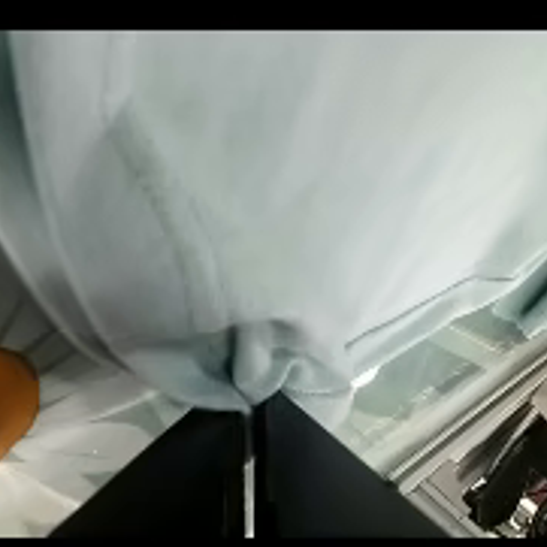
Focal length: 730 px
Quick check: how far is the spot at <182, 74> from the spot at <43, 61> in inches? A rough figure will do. They're about 1 inch apart.
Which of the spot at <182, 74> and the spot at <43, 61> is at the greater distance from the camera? the spot at <182, 74>
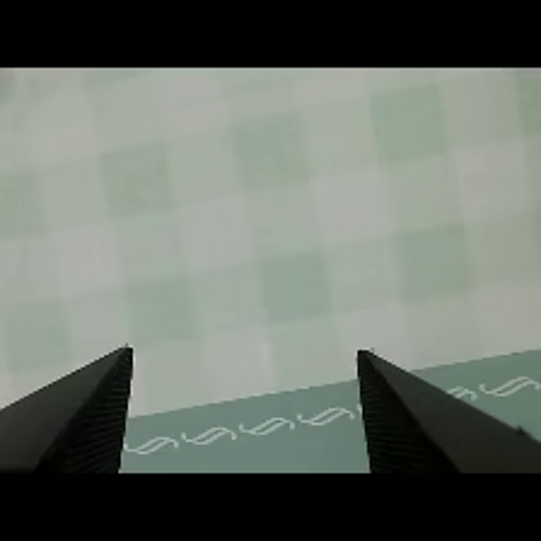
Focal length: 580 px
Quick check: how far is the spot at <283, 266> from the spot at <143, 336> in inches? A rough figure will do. They're about 4 inches apart.
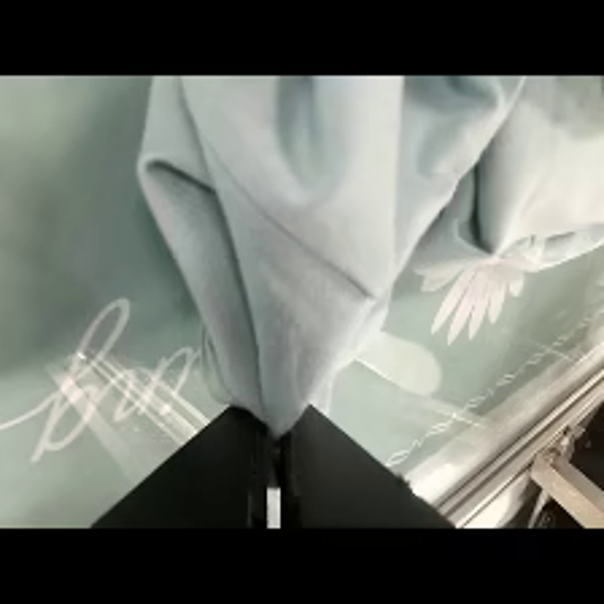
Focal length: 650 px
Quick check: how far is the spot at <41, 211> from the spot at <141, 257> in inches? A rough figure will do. They're about 1 inch apart.
